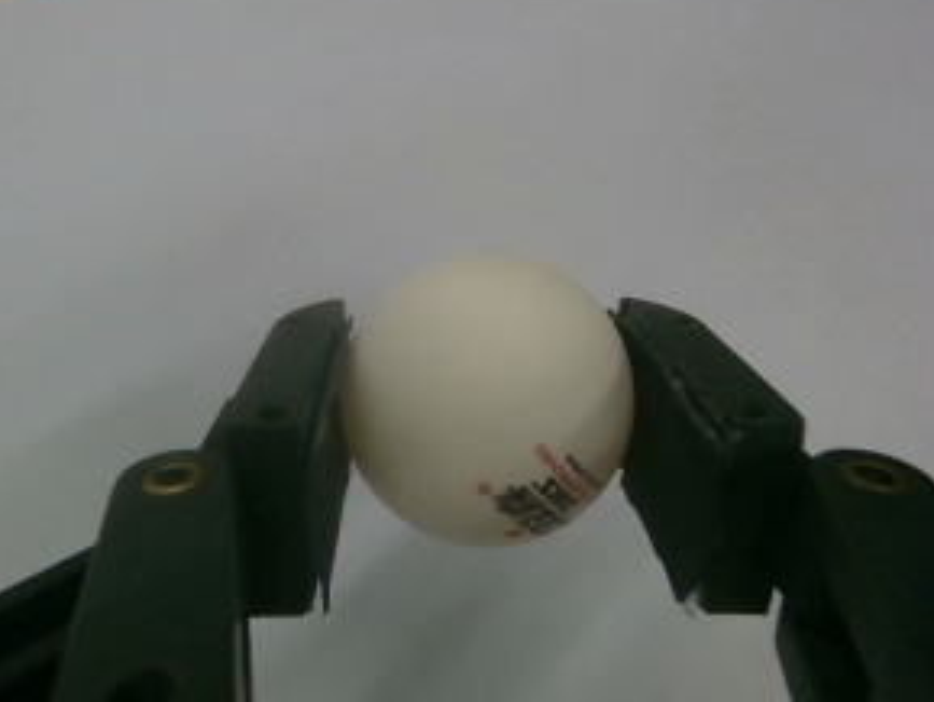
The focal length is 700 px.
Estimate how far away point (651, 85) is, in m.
0.27
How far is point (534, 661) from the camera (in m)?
0.14
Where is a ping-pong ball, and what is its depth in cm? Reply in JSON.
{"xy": [483, 399], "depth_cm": 6.9}
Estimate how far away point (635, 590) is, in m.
0.15
